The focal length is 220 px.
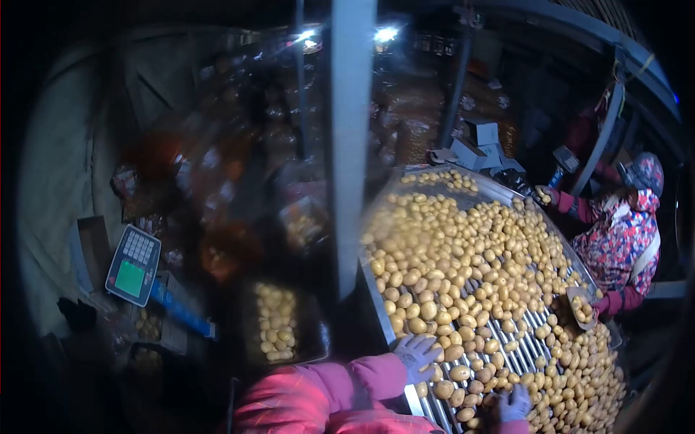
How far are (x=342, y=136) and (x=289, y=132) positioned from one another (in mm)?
2024

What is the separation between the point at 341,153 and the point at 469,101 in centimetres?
293.4

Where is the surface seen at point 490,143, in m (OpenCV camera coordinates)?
(1.635, -0.879, 2.252)

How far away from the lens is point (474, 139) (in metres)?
2.63

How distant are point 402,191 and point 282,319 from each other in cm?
75.7

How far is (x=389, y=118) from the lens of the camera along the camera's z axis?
2101 mm

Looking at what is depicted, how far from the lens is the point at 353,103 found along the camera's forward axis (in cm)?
24.4

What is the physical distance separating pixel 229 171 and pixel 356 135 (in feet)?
6.61

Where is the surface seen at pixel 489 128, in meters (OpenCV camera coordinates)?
(1.560, -1.018, 2.116)

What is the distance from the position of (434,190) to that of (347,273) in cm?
67.3

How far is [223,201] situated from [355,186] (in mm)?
1747

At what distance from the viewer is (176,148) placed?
3.756 feet

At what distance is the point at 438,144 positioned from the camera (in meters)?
2.49

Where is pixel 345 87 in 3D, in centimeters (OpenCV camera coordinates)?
(-1.1, -14.8, 22.5)

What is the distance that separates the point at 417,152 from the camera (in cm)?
203.3

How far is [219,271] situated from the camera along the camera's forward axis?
0.86m

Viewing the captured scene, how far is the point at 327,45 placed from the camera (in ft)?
9.15

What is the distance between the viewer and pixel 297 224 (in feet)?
3.52

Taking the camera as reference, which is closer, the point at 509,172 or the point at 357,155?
the point at 357,155
